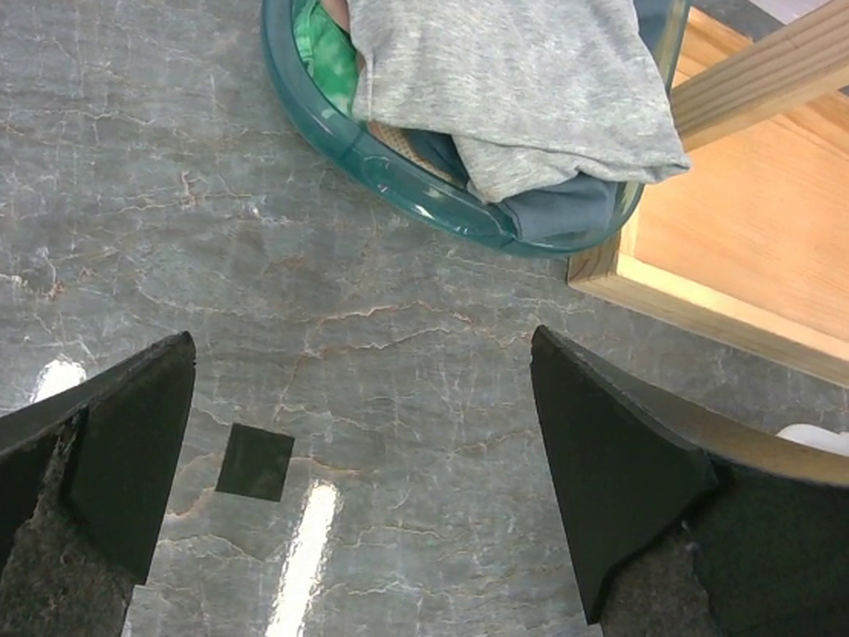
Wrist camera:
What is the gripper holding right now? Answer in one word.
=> Nothing
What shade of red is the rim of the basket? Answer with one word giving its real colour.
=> Teal
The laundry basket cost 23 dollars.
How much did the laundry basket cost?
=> 23 dollars
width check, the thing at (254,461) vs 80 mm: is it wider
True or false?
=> false
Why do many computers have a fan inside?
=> The fan moves air to keep the parts from overheating.
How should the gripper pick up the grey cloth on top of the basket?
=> Pinch a loose fold and lift
